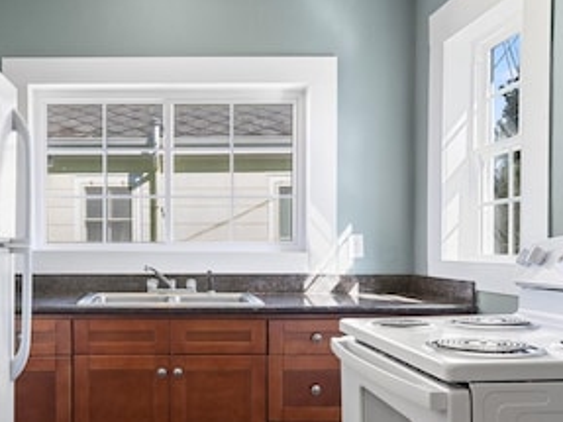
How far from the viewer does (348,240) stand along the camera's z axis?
3137mm

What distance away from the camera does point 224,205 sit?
10.4 ft

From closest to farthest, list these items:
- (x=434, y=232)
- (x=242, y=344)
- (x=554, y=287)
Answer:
(x=554, y=287) → (x=242, y=344) → (x=434, y=232)

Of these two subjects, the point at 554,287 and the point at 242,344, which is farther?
the point at 242,344

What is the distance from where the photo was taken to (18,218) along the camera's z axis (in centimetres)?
157

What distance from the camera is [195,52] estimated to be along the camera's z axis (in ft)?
9.78

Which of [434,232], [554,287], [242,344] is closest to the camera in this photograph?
[554,287]

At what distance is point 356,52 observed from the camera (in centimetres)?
316

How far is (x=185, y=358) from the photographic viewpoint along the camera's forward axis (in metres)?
2.47

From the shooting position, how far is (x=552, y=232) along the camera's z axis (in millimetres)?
2179

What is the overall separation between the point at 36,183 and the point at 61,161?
18cm

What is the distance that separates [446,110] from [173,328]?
156 cm

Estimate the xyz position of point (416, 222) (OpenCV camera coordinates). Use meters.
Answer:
(0.63, 0.06, 3.16)

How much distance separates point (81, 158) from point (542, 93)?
2.05 meters

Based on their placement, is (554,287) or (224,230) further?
(224,230)

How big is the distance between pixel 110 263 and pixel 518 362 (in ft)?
6.85

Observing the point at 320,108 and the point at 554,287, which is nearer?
the point at 554,287

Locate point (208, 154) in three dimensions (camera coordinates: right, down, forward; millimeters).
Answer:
(-389, -298, 3166)

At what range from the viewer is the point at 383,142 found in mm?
3195

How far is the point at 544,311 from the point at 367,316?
76cm

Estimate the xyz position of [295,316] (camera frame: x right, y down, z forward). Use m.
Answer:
(0.04, 0.44, 2.56)

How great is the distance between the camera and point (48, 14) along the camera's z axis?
2.82m

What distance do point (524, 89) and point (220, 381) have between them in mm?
1567
